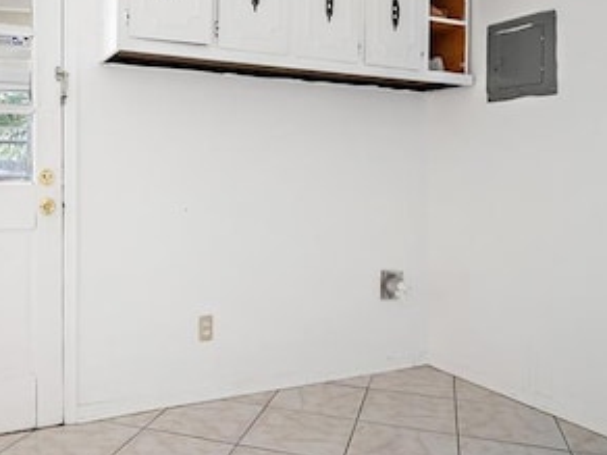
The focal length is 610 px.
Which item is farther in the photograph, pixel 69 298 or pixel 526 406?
pixel 526 406

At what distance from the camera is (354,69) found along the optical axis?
9.33ft

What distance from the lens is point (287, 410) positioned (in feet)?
9.34

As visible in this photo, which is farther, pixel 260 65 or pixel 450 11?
pixel 450 11

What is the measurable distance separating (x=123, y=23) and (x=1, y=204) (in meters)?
0.88

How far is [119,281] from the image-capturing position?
2.64 meters

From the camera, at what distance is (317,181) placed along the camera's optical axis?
316cm

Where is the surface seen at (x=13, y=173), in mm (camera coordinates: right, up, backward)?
(-1194, 220, -2354)

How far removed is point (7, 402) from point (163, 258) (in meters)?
0.87

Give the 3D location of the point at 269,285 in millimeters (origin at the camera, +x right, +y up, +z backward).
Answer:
(-187, -282, -3061)

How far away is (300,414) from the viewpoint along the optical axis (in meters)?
2.81

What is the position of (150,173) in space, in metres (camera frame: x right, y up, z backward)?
(-0.70, 0.25, -2.67)

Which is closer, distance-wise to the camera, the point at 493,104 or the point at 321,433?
the point at 321,433

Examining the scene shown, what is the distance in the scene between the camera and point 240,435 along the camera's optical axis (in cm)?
256

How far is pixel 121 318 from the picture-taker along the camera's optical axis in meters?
2.65

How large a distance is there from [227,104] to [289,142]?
39 centimetres

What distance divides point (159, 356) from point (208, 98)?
3.97ft

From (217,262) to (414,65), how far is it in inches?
53.3

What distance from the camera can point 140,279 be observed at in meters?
2.69

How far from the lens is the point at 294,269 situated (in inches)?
123

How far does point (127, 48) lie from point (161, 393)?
1.54 meters
